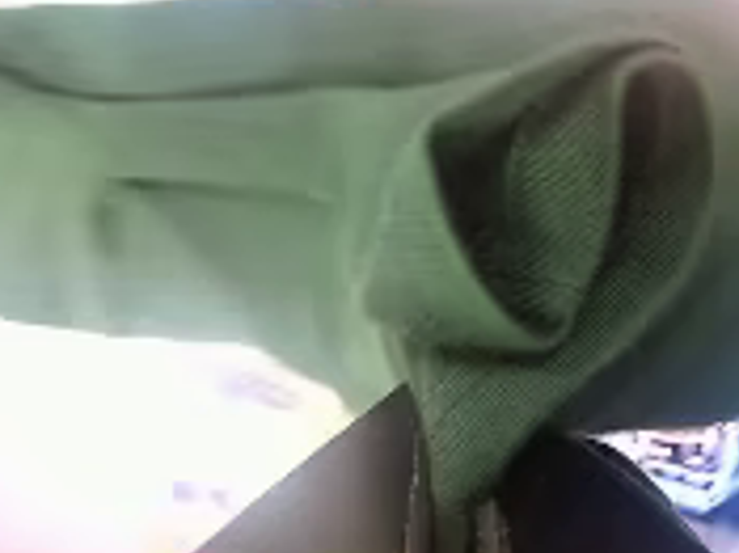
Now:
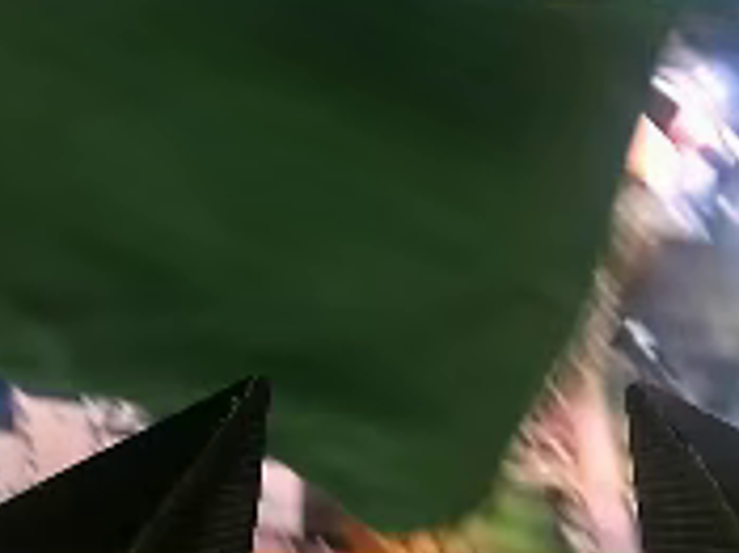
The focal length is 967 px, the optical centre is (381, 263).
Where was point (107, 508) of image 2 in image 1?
on the gripper
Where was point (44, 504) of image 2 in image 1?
on the gripper
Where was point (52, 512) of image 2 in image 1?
on the gripper
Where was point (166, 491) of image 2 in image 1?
on the gripper
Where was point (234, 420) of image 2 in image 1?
on the gripper
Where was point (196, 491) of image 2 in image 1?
on the gripper
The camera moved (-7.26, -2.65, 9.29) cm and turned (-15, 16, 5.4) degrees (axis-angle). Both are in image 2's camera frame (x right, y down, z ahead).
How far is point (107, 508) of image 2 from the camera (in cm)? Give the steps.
Same point in image 1: it moves with the camera, so can't triangulate
Depth: about 11.3 cm
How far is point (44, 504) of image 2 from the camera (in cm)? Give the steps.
Same point in image 1: it moves with the camera, so can't triangulate
Depth: about 11.4 cm
